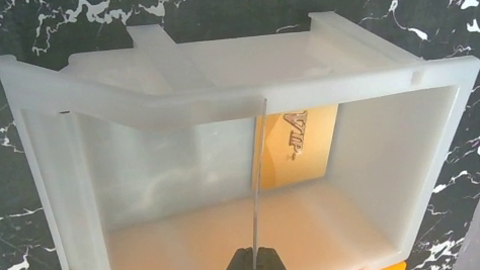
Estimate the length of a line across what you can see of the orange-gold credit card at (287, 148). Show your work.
Actual span ≈ 4.8 cm
Edges: (254, 154), (331, 141)
Span in the image = sqrt((331 - 254)^2 + (154 - 141)^2) = 78 px
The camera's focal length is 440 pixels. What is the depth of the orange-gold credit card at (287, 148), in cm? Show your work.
Depth = focal length * actual span / span in the image = 440 * 4.8 / 78 = 27.1 cm
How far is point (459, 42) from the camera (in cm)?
28.3
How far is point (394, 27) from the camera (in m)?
0.252
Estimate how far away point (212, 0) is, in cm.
19.7
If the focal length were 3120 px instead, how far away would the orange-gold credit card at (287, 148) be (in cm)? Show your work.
Depth = focal length * actual span / span in the image = 3120 * 4.8 / 78 = 192.0 cm
